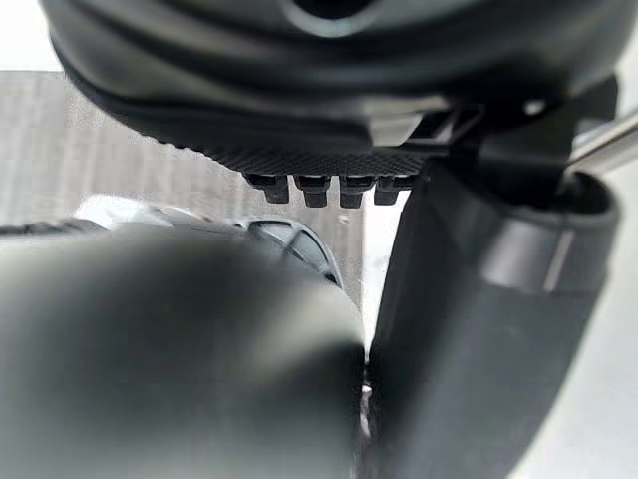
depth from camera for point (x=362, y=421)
7.7cm
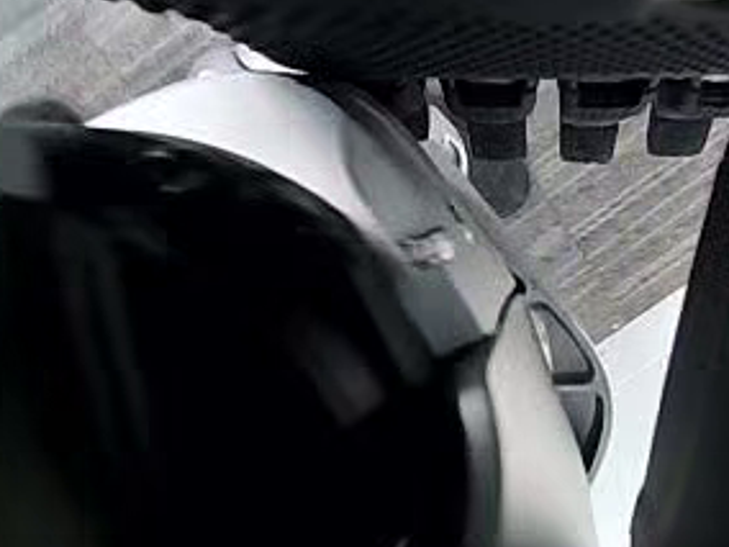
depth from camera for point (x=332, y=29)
8.2cm
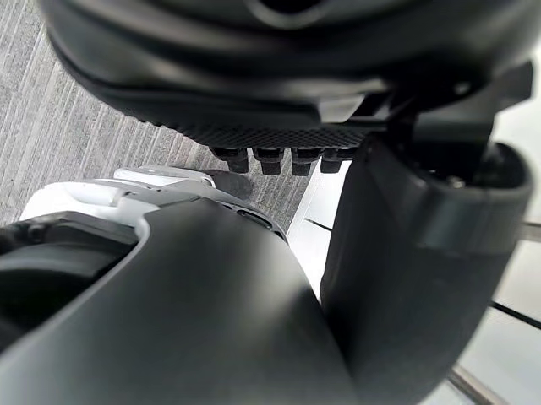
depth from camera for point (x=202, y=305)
6.0cm
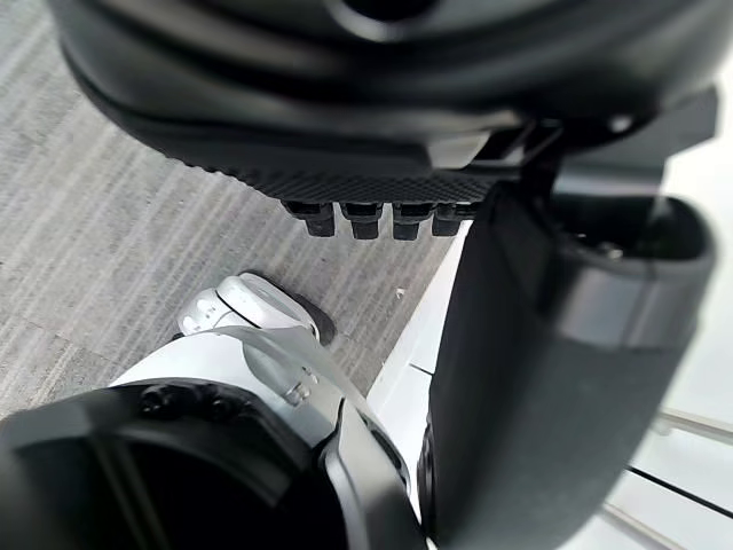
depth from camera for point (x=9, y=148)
47.3cm
